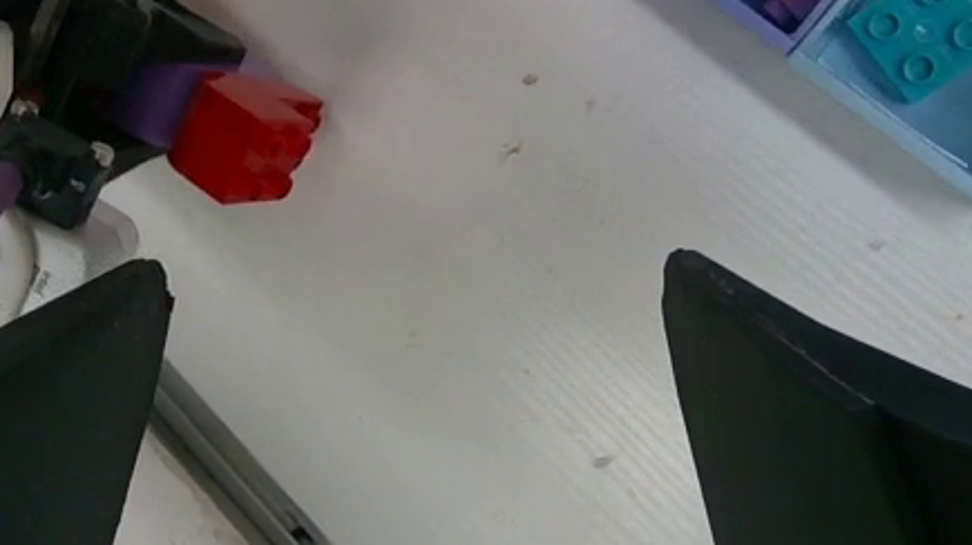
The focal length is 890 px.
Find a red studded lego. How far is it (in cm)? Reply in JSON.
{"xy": [244, 141], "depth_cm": 30.0}
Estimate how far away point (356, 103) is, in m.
0.357
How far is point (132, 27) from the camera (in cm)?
22.6
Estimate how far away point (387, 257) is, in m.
0.356
